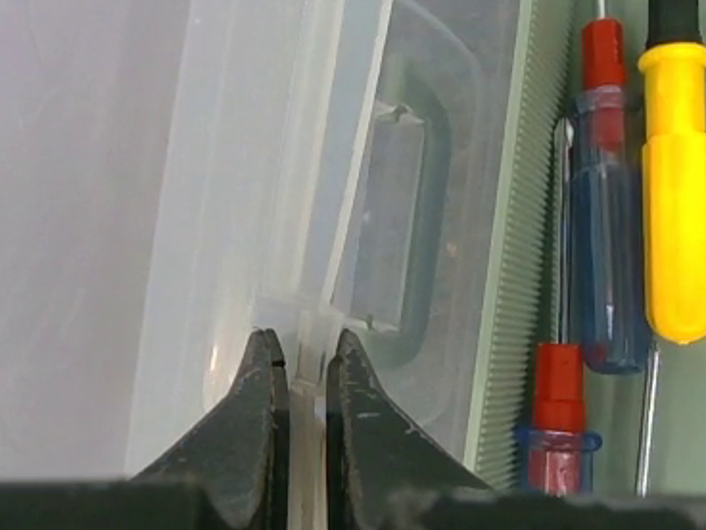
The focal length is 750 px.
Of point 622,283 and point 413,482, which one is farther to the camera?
point 622,283

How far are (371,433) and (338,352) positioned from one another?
0.135 feet

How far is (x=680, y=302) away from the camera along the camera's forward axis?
278 mm

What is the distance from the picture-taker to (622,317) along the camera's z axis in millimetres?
292

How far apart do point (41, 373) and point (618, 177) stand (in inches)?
15.30

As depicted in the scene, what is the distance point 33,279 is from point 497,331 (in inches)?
13.11

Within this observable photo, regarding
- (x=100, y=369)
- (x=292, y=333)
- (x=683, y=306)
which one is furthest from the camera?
(x=100, y=369)

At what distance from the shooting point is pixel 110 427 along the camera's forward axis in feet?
1.804

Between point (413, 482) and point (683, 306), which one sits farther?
point (683, 306)

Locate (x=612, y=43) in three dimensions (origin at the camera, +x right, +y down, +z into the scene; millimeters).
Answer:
(105, -90, 306)

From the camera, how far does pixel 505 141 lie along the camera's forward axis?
11.45 inches

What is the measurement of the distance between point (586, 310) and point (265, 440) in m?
0.231

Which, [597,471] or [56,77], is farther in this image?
[56,77]

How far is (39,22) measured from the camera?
473 mm

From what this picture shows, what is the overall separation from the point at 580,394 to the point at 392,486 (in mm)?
235

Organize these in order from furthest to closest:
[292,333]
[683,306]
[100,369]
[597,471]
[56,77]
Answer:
[100,369] → [56,77] → [597,471] → [683,306] → [292,333]

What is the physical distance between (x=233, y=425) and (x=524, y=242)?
0.221m

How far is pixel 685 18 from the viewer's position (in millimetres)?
291

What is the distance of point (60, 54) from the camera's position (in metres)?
0.488

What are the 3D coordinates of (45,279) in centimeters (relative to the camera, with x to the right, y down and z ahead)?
(-20.6, 1.0, 49.4)

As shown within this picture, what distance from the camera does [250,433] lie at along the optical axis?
95mm

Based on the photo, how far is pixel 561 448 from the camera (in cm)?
29.2

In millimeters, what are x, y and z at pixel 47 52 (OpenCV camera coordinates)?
(-200, -139, 480)
